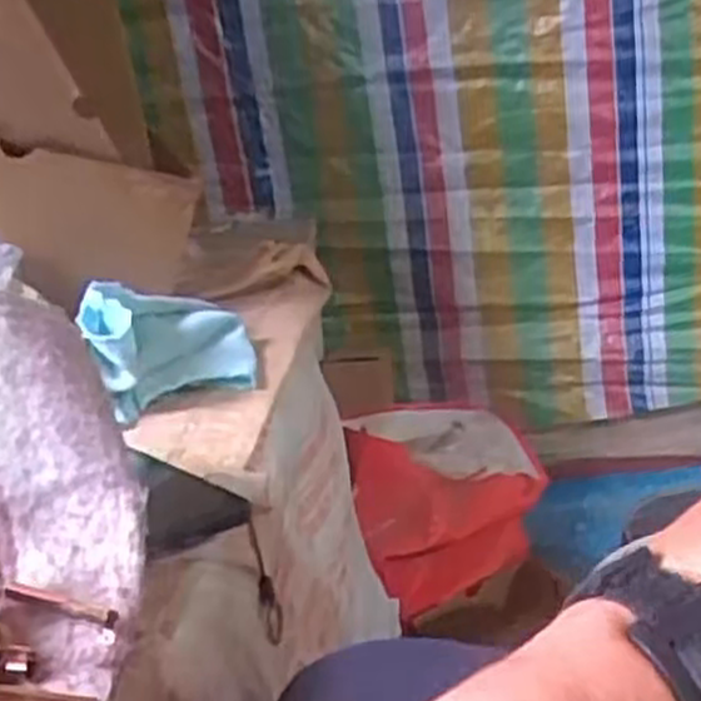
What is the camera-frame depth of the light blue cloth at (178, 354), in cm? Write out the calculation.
Edge pixels: (91, 352), (256, 352)
Physical size parallel to the image plane ≈ 12.0 cm
Apparent size = 256 − 91 = 165 px
Focal length ≈ 970 px
Distance from the camera = focal length × physical size ÷ apparent size = 970 × 12.0 ÷ 165 = 70.5 cm
